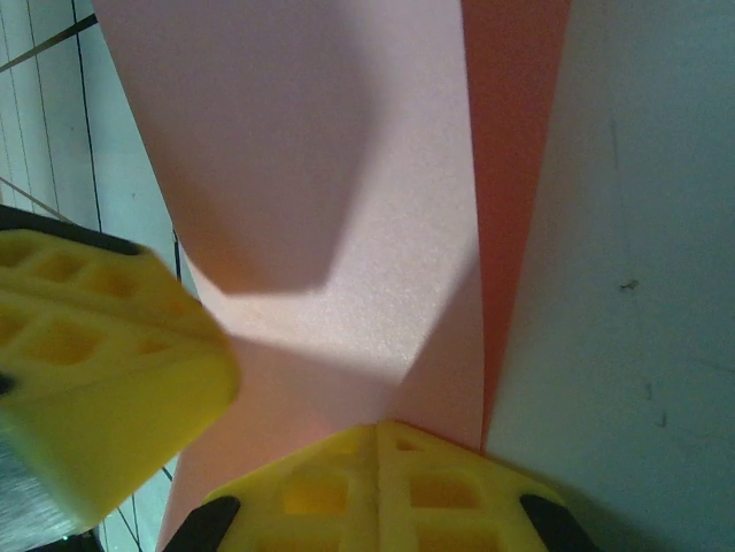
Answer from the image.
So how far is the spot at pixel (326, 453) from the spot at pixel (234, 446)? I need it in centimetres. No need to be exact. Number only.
7

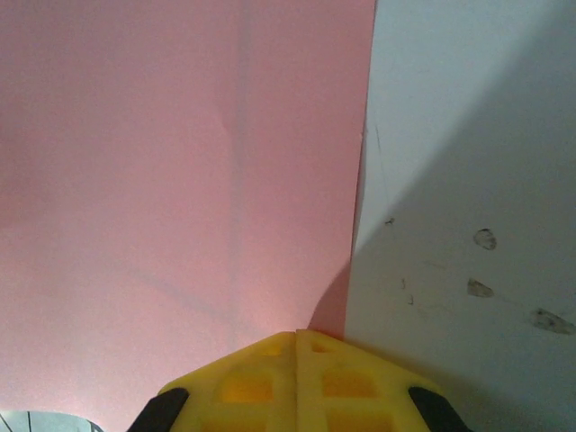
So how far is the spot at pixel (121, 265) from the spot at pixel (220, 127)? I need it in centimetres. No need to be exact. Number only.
8

